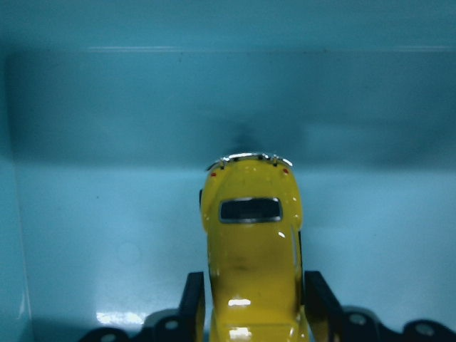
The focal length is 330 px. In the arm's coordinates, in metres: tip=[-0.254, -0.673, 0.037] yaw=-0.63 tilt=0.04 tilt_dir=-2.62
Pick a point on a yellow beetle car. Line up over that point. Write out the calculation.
Yellow beetle car: pixel (249, 199)
Going straight down, the gripper lands at: (254, 292)
Gap right in the image ≈ -0.003 m
Gap up in the image ≈ 0.048 m
Image right, in the arm's axes = (cos(yaw), sin(yaw)) = (cos(-0.63), sin(-0.63)) = (0.808, -0.589)
Image up, in the arm's axes = (-sin(yaw), cos(yaw)) = (0.589, 0.808)
Move = gap right × image right + gap up × image up = -0.003 × (0.808, -0.589) + 0.048 × (0.589, 0.808) = (0.026, 0.041) m
Target = tip + move = (-0.254, -0.673) + (0.026, 0.041) = (-0.228, -0.632) m
Distance to move = √(0.026² + 0.041²) = 0.049 m
Lined up before moving (within 0.02 m)? 0.049 ≥ 0.02, so no
